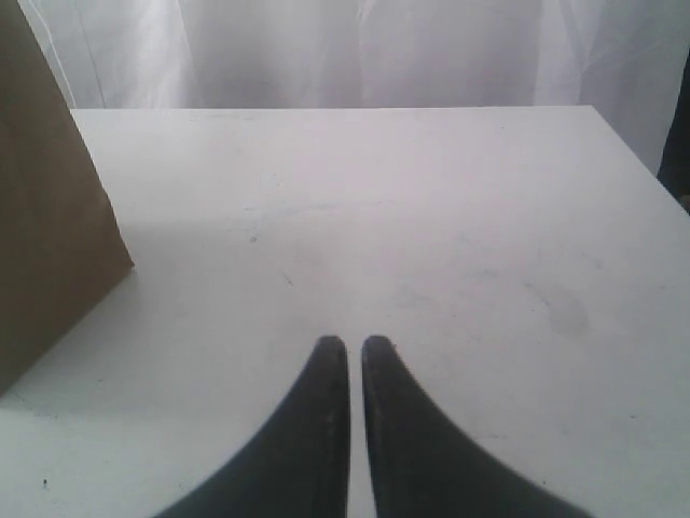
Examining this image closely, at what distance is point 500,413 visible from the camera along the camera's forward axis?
1.022 feet

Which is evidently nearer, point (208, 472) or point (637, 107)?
point (208, 472)

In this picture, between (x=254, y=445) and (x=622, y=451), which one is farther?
(x=622, y=451)

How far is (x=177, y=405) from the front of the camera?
322 millimetres

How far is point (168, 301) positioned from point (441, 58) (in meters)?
0.53

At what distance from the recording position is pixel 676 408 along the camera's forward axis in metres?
0.31

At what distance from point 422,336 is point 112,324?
22.0cm

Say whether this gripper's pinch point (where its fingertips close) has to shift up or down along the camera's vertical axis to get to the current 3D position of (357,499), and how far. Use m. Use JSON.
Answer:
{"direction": "down", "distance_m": 0.100}

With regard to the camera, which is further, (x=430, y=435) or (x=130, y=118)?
(x=130, y=118)

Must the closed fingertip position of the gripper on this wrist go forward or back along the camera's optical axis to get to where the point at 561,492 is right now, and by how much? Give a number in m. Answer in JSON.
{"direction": "forward", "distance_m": 0.152}

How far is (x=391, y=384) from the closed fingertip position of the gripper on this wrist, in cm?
2.9

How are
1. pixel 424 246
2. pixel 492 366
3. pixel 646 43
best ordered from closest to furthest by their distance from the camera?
pixel 492 366, pixel 424 246, pixel 646 43

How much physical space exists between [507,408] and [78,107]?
32.00 inches

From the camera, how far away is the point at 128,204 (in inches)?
20.61

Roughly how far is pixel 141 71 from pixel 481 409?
712 millimetres

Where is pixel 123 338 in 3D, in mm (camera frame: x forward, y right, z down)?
(370, -152, 71)

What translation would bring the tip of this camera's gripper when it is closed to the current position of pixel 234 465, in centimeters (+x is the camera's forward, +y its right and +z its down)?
(-4.8, -1.6, -0.3)

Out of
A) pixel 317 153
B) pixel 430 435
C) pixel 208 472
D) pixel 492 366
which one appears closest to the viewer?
pixel 430 435

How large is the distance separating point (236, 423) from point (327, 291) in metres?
0.13

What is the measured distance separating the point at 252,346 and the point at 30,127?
0.19m

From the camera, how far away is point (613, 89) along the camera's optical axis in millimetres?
727

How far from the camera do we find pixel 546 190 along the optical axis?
52.5 centimetres

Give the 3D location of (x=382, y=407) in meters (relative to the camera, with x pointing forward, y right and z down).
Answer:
(0.087, 0.006, 0.028)

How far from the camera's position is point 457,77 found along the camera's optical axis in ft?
2.48

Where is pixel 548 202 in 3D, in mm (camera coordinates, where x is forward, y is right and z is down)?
(506, 194, -32)

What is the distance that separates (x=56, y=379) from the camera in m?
0.34

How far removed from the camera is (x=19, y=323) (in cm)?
33.4
